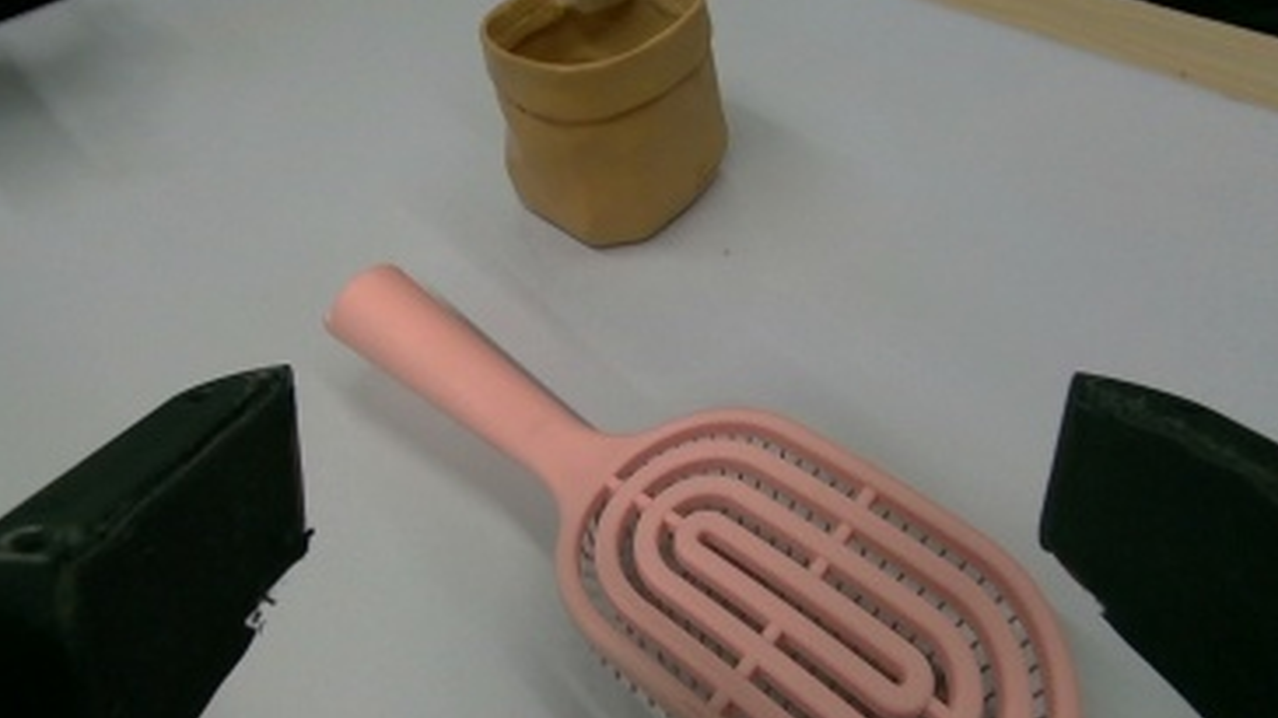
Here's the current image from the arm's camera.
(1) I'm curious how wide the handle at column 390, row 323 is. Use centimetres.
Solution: 2.4 cm
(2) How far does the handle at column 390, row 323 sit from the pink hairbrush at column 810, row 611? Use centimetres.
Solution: 14.2 cm
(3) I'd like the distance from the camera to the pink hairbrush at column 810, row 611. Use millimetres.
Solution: 166 mm
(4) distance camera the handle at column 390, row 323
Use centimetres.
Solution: 23.0 cm
